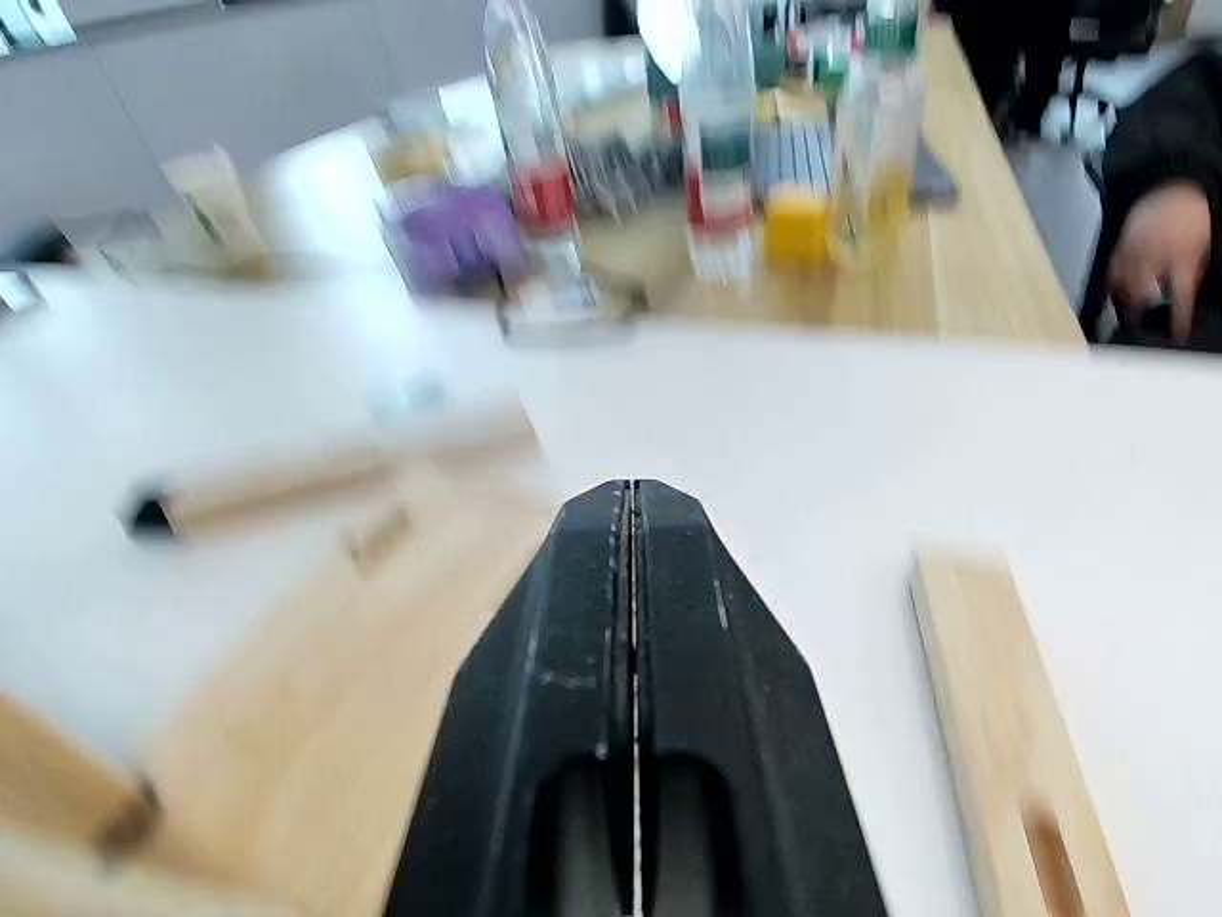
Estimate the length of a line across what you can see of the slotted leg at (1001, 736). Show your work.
True size ≈ 3.7 cm
Edges: (945, 748), (1065, 723)
Apparent size = √((1065 − 945)² + (748 − 723)²) = 123 px
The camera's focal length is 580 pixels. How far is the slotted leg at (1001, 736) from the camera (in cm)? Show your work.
Depth = focal length × true size / apparent size = 580 × 3.7 / 123 = 17.4 cm
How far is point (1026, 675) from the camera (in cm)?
19.4
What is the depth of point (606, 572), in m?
0.07
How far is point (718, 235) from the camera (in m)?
0.51
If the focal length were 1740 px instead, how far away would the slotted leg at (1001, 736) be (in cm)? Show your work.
Depth = focal length × true size / apparent size = 1740 × 3.7 / 123 = 52.3 cm
